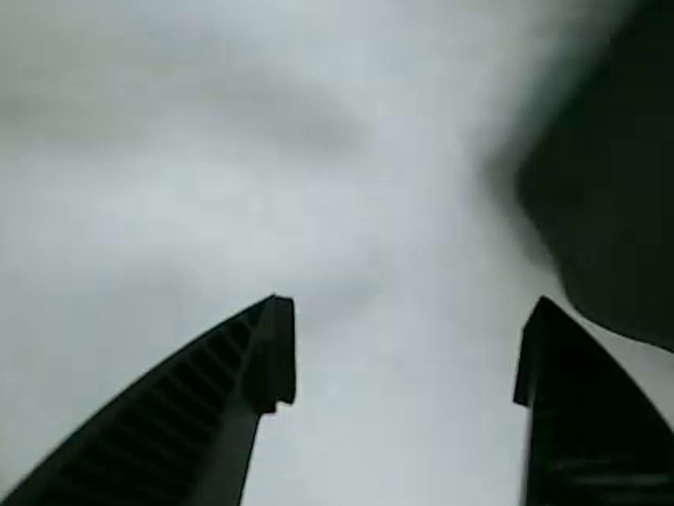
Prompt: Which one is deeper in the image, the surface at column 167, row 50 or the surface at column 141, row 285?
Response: surface at column 141, row 285

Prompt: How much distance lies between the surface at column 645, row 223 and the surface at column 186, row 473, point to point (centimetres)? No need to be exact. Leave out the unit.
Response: 12

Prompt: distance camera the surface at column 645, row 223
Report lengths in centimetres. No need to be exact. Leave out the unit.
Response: 16

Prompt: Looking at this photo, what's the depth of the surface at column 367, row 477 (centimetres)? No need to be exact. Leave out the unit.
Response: 22

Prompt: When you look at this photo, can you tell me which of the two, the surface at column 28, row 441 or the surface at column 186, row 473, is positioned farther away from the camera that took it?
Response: surface at column 28, row 441

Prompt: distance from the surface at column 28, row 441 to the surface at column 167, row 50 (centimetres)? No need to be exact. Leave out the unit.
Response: 13

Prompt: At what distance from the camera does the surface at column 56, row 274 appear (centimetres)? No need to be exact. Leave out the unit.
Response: 17

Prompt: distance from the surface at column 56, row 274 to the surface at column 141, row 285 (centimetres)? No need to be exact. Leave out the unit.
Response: 2

